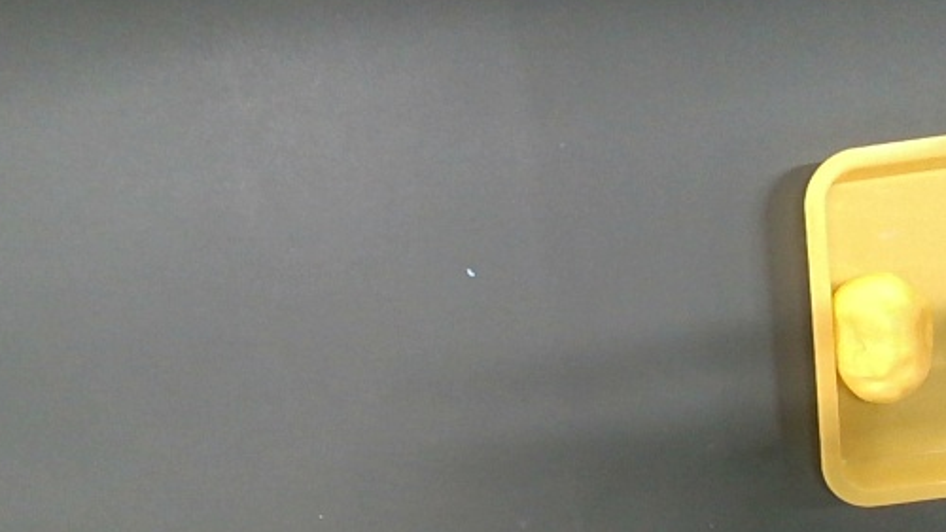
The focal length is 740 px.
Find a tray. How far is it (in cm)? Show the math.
Location: (929, 209)
Edges: (917, 141), (917, 500)
Size in the image = 500 - 141 = 359 px
Actual size ≈ 26.1 cm
Distance = focal length × actual size / size in the image = 740 × 26.1 / 359 = 53.8 cm
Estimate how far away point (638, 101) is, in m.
0.532
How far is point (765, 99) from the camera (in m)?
0.529
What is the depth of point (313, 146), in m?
0.541
